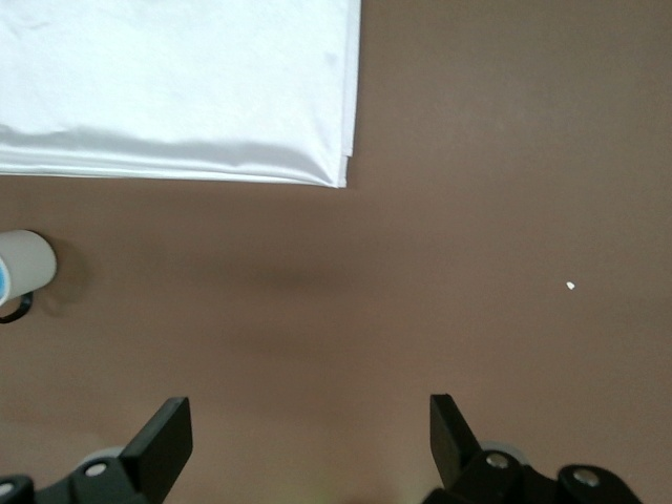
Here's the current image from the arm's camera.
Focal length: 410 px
### Find the depth of the cloth near (180, 85). Report lengths in millimetres. Roughly is fine. Just the number.
502

### Find the depth of the mug near (26, 268). Report lengths in millimetres. Roughly is fine. Just the number.
525

### Find the depth of the spot at pixel (234, 406). Report lengths in millimetres. Roughly is fine. Just the number.
599

